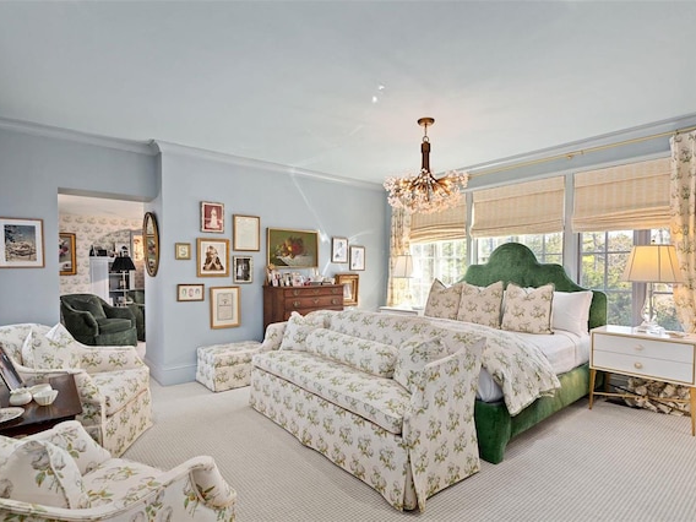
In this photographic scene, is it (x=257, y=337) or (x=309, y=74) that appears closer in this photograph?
(x=309, y=74)

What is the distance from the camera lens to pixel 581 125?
145 inches

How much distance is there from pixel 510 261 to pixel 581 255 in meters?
0.76

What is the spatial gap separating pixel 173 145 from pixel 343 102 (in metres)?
2.24

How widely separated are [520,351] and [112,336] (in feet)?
18.3

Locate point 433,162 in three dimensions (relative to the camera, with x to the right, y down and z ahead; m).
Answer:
(1.11, -1.29, 4.99)

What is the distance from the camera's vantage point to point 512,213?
194 inches

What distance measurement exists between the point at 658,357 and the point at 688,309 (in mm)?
696

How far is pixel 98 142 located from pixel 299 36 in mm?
3000

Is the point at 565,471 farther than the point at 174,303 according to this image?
No

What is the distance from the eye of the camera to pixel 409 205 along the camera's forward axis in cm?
355

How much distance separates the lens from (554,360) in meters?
3.34

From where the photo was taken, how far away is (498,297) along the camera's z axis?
4235 mm

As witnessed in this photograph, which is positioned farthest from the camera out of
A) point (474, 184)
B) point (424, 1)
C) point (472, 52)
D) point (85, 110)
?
point (474, 184)

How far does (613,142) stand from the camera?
4021mm

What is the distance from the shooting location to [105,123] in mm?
3581

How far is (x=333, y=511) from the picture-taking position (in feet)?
7.01

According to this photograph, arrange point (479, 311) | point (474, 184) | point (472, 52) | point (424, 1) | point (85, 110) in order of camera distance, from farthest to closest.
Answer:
point (474, 184) → point (479, 311) → point (85, 110) → point (472, 52) → point (424, 1)

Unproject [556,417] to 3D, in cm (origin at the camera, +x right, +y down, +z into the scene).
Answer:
(191, 143, 351)

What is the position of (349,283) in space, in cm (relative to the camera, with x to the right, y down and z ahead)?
(3, 36, 601)

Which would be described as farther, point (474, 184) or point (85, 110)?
point (474, 184)

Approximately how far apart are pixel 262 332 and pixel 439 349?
318 centimetres

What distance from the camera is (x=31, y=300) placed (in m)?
3.62
